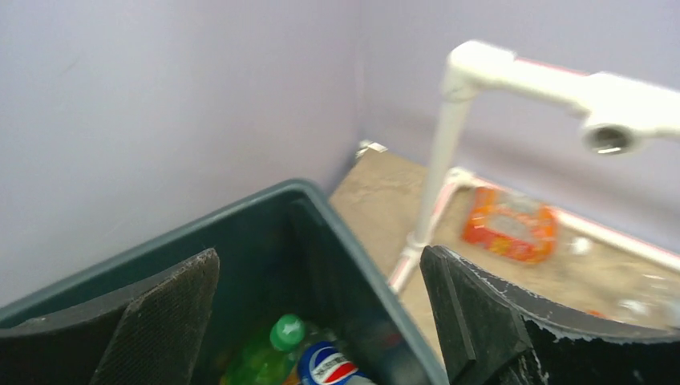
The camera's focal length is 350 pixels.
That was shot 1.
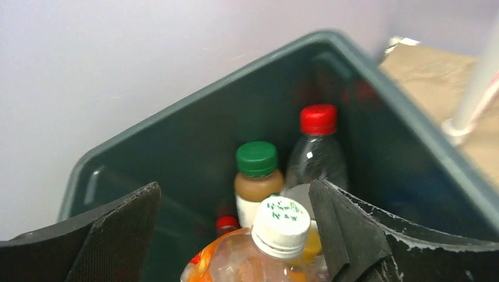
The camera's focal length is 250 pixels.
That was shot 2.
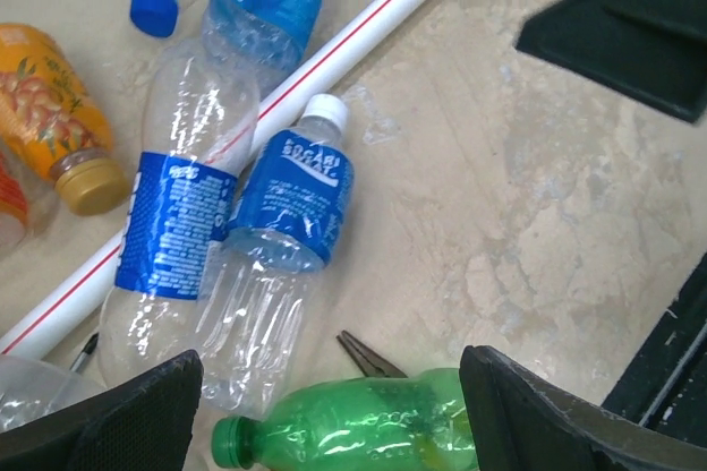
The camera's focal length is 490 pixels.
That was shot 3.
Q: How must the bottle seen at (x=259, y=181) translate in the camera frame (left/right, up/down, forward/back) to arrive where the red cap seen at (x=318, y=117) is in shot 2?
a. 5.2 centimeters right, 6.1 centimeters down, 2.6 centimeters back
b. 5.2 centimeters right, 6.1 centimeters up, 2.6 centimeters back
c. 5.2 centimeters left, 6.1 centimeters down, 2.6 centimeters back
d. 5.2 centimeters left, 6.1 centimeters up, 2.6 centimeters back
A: b.
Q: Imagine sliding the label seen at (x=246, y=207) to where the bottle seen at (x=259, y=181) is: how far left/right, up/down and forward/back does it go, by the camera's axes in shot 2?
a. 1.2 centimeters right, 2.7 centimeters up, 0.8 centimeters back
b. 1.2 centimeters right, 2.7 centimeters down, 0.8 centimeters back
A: a.
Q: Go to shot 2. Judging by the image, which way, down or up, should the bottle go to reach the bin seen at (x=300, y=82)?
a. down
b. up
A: b.
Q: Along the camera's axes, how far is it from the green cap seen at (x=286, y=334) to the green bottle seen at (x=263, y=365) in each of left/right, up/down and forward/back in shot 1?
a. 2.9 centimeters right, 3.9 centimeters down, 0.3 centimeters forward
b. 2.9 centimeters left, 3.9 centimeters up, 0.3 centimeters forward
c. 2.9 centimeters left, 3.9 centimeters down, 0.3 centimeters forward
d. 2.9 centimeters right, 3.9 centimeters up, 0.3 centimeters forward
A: c.
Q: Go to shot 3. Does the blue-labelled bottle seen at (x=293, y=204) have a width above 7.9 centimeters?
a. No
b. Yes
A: a.
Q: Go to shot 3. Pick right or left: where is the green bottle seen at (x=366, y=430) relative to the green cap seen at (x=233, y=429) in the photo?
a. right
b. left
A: a.
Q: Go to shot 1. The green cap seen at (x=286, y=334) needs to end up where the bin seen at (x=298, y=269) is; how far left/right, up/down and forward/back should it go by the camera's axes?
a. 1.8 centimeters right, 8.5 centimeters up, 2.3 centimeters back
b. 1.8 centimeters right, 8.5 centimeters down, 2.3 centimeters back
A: a.
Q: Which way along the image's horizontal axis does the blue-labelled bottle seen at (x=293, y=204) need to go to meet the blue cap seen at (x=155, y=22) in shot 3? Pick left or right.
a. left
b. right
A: a.
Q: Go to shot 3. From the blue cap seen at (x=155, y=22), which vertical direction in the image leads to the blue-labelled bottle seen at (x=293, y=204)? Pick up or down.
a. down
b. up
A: a.
